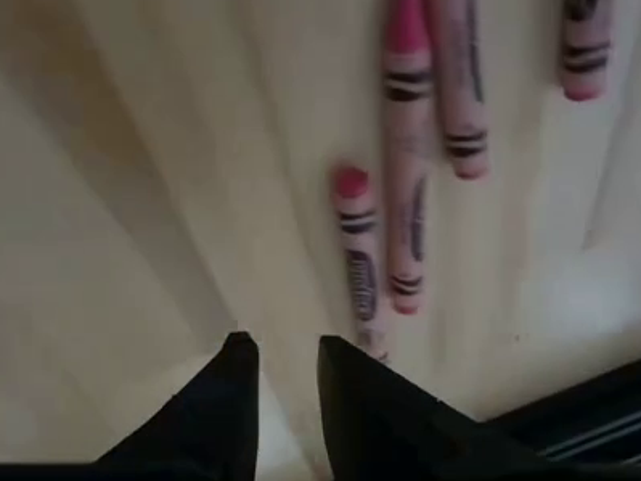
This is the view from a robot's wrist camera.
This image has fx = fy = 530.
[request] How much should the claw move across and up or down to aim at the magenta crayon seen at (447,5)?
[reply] Right by 1.2 in, up by 2.7 in
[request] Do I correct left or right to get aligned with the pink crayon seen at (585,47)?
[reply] Right
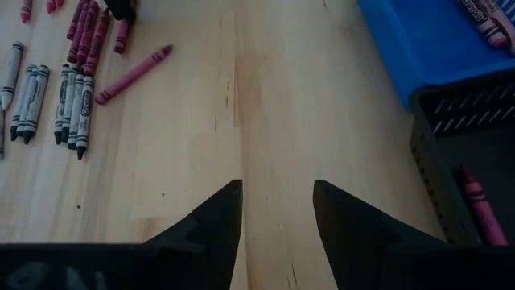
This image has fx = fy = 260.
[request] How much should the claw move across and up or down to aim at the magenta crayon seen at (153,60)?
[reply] Left by 4.6 in, up by 1.9 in
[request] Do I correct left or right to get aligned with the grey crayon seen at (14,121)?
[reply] Left
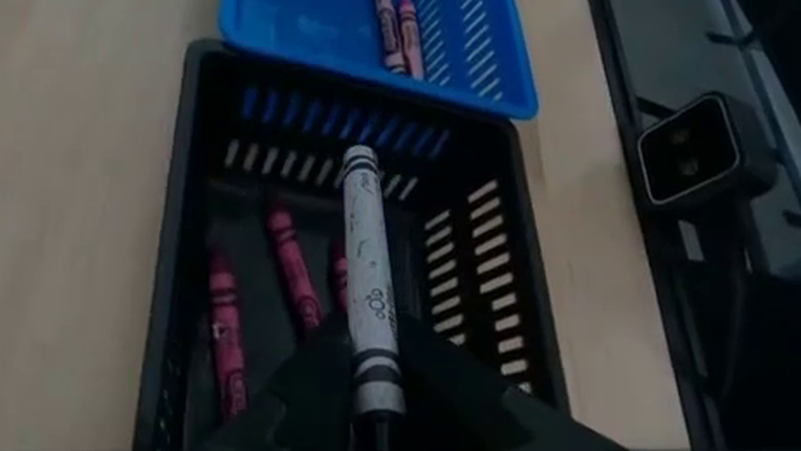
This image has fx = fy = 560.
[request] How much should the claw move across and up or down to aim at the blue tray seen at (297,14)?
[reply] Left by 0.9 in, up by 2.6 in
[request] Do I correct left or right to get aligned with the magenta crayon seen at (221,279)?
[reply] Left
